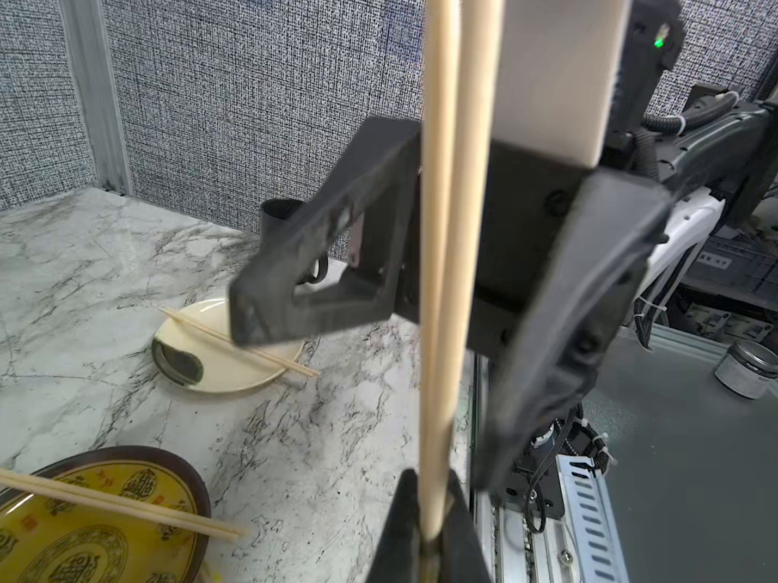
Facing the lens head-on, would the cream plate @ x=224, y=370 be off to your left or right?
right
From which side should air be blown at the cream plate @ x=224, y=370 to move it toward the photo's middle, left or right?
left
